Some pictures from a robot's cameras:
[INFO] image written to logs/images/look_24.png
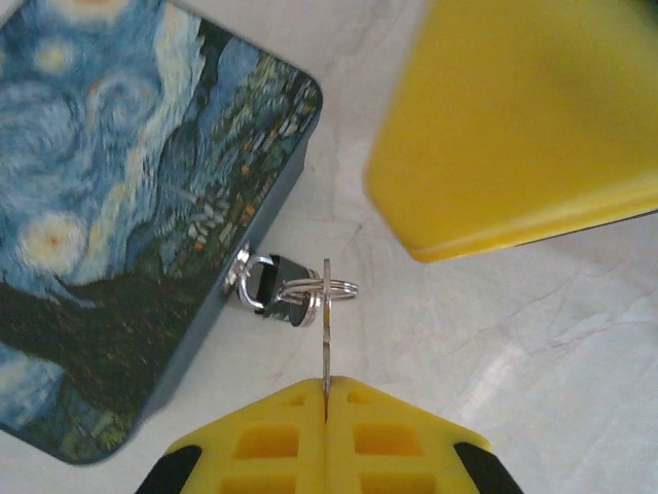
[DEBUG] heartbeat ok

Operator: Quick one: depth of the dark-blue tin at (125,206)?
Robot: 152 millimetres
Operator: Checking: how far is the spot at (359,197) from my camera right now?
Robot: 246 millimetres
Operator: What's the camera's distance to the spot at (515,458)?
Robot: 228 millimetres
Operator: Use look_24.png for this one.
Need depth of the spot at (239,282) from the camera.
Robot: 183 millimetres
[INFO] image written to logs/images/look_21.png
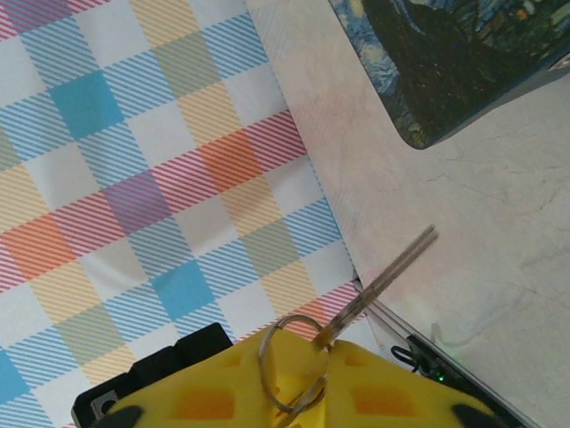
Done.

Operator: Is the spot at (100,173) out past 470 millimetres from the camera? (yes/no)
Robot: yes
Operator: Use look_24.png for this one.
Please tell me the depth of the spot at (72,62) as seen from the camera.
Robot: 161 millimetres
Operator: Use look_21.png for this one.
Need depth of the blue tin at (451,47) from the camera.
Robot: 122 millimetres
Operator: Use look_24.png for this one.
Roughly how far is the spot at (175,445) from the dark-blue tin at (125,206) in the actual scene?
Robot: 113 millimetres
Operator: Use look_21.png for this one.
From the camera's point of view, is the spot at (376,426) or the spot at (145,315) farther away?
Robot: the spot at (145,315)
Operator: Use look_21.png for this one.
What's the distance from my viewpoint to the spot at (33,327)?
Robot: 654 millimetres
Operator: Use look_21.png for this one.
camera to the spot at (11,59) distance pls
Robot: 595 millimetres
